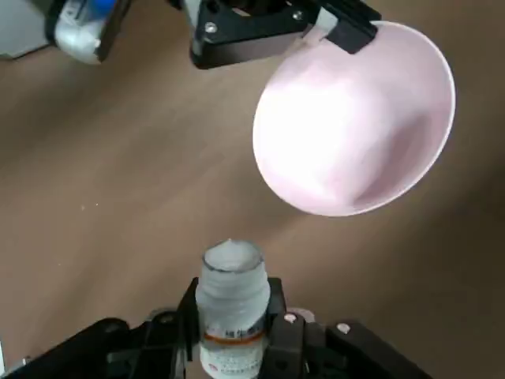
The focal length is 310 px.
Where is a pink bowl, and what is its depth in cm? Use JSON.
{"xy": [351, 128], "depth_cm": 22.4}
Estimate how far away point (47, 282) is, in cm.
43.8
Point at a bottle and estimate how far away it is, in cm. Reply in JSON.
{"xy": [232, 295], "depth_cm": 12.1}
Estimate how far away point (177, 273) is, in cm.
38.9
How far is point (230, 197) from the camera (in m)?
0.410
